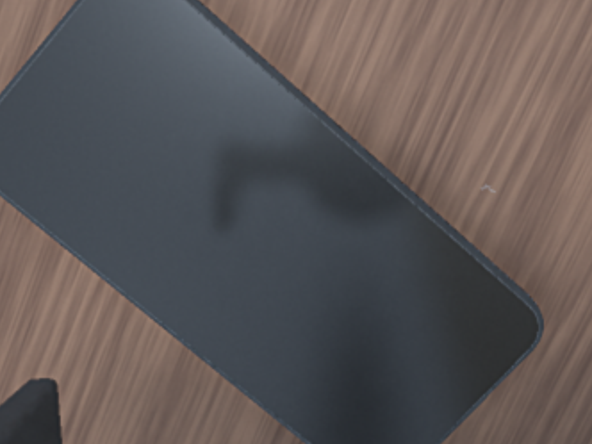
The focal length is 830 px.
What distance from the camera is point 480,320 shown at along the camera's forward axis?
23.4cm

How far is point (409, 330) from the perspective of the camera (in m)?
0.24

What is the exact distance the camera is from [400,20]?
0.23 m

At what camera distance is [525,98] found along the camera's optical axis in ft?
0.74

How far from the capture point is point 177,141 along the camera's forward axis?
0.23 m

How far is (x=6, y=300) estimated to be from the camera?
25.2 cm

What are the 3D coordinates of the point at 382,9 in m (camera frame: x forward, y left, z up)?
(0.224, -0.024, 0.059)

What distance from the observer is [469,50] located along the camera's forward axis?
22.5cm

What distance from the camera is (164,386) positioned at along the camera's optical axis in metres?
0.26
